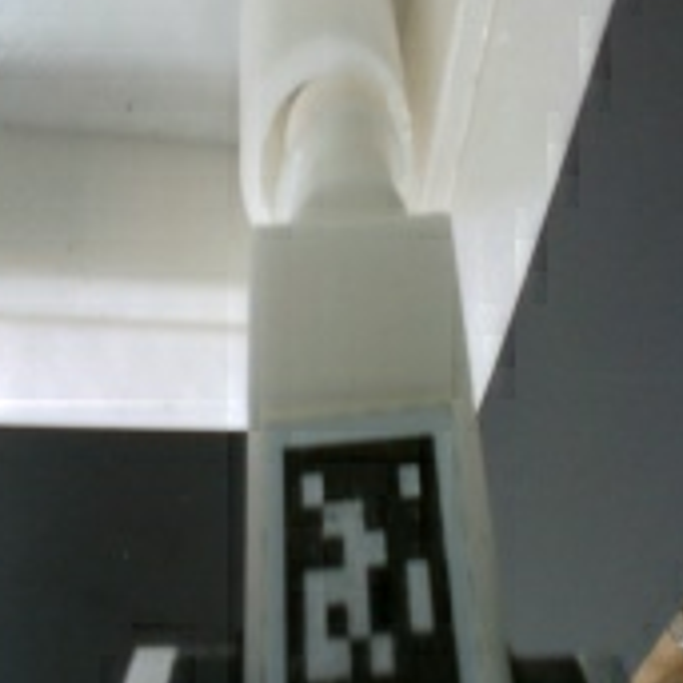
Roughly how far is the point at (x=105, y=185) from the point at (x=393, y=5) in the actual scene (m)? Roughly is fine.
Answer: Approximately 0.07 m.
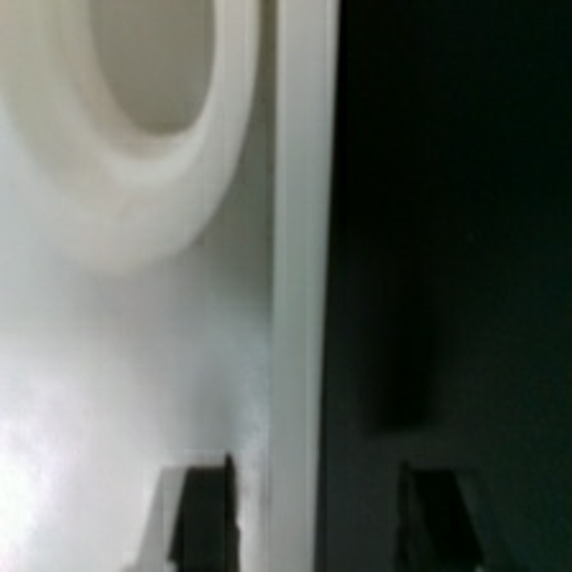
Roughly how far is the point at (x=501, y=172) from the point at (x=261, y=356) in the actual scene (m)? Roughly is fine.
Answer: Approximately 0.06 m.
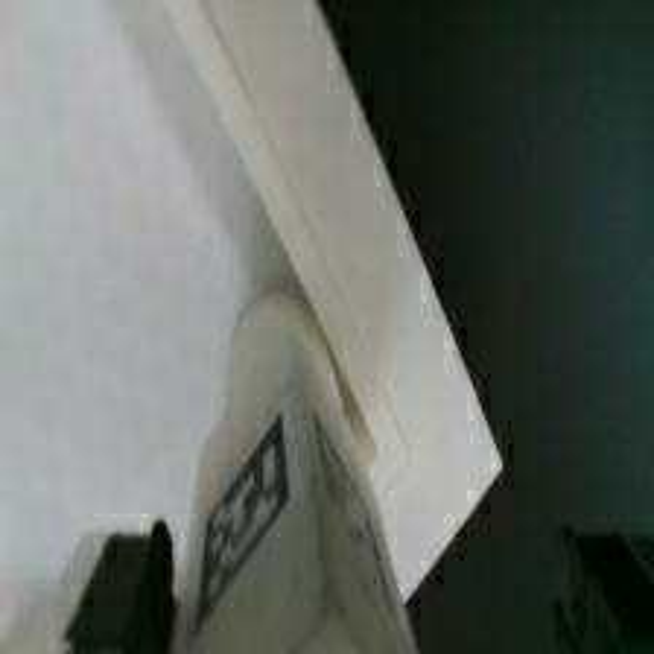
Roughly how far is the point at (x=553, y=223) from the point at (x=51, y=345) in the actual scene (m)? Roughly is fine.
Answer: Approximately 0.16 m.
